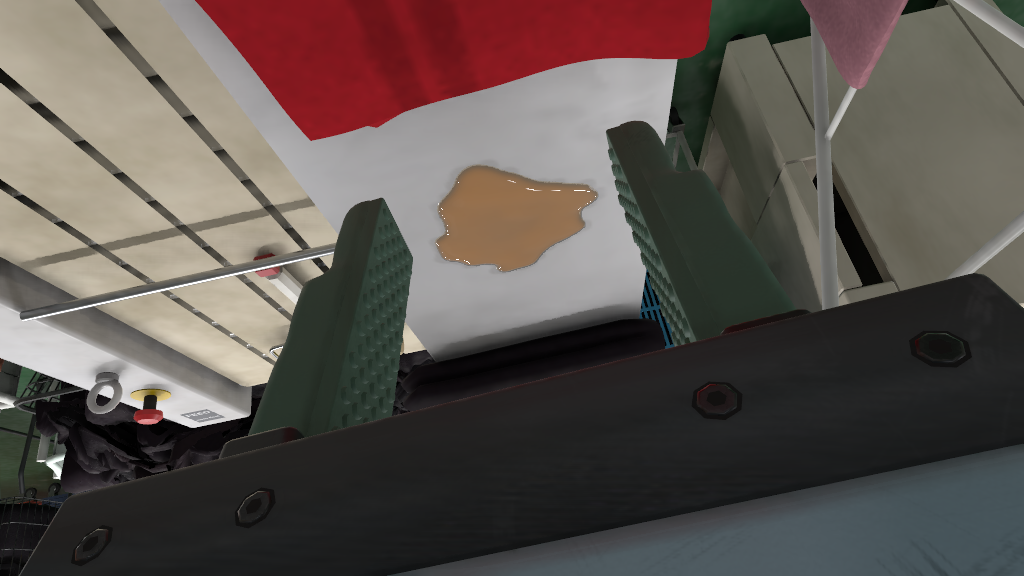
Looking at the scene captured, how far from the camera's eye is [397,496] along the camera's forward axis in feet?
0.20

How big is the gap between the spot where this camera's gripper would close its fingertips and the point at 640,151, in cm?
3.9

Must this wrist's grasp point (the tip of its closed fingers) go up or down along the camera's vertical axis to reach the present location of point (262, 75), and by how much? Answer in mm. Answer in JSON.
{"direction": "up", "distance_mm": 33}

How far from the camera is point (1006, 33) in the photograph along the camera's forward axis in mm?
635

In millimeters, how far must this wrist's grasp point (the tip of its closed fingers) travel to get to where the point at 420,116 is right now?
78

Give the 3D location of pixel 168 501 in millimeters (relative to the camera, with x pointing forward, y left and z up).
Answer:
(71, 40, -25)

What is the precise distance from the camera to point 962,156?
153.8cm

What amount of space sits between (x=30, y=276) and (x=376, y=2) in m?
0.77

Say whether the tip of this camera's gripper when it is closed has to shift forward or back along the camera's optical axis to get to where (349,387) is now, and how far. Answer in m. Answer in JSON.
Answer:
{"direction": "back", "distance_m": 0.048}

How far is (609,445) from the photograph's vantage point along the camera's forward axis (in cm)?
5.9

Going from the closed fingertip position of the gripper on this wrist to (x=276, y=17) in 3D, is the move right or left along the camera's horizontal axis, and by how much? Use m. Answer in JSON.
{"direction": "left", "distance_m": 0.054}

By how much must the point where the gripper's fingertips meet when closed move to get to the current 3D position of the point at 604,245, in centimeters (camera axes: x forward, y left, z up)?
(16.7, -5.1, 0.0)

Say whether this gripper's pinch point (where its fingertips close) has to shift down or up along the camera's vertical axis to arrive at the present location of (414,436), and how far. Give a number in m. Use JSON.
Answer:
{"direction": "down", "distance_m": 0.039}

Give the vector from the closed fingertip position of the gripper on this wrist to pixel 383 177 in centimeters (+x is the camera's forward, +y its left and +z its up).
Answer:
(8.7, 4.9, 2.1)

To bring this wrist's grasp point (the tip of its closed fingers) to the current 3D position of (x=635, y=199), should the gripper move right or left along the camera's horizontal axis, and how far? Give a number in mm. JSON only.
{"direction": "right", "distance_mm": 26}

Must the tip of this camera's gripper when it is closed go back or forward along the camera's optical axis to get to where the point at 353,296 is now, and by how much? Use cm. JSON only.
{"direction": "back", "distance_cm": 3.4}

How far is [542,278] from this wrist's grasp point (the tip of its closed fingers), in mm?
190

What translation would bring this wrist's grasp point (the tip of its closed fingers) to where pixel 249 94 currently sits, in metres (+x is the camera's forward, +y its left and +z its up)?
(0.040, 0.081, 0.039)

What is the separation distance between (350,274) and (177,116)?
496mm
